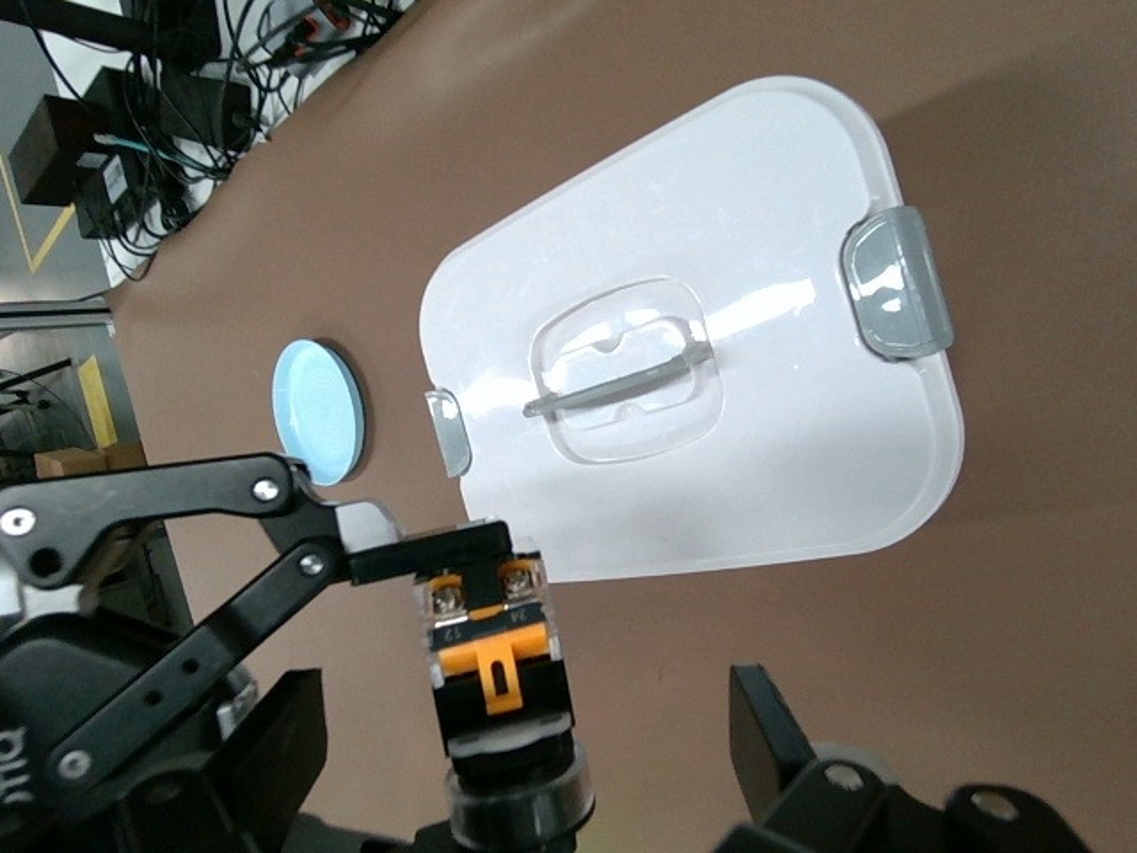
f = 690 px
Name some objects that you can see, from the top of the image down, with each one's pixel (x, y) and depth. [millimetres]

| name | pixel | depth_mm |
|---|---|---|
| black power adapter | [190, 107] | 898 |
| black power adapter | [57, 150] | 1016 |
| black power adapter | [118, 196] | 1078 |
| white plastic storage box | [720, 342] | 354 |
| light blue round lid | [317, 400] | 835 |

